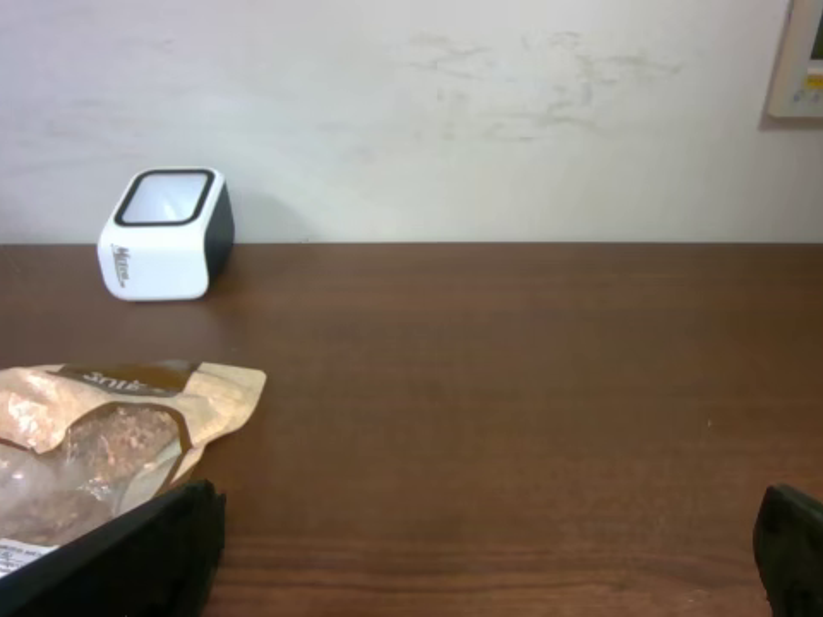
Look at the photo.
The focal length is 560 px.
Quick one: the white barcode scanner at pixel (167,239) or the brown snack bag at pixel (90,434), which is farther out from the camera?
white barcode scanner
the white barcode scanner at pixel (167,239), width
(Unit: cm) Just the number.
11.6
